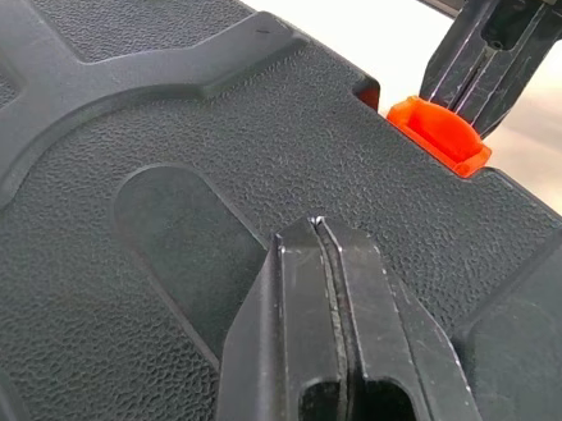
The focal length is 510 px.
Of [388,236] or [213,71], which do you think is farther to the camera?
[213,71]

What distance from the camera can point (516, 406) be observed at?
0.087 metres

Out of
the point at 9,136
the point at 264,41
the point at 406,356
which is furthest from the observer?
the point at 264,41

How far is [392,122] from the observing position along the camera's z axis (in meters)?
0.131

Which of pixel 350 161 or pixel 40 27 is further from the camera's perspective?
pixel 40 27

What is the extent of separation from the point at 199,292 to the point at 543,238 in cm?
7.4

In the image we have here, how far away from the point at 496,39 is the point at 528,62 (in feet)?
0.039

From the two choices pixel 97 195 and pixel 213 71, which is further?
pixel 213 71

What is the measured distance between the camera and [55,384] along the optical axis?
0.088 metres

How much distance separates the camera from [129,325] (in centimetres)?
9.4

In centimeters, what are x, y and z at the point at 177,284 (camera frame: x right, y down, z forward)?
(-2.0, 1.5, 9.9)

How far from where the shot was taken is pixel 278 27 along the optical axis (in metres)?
0.148

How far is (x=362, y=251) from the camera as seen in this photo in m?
0.078

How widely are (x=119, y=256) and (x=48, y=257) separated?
1.4 centimetres

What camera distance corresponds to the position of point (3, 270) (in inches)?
3.91

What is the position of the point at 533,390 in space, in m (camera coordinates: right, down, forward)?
(0.044, 0.032, 0.089)

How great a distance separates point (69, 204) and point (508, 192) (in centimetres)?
9.9

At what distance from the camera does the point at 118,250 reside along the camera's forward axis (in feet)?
0.339

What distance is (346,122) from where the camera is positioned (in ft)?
0.423

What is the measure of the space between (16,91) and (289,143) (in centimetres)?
7.3

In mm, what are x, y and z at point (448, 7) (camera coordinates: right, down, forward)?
(61, -74, 184)

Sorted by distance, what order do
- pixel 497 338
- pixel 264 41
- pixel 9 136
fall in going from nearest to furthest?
1. pixel 497 338
2. pixel 9 136
3. pixel 264 41
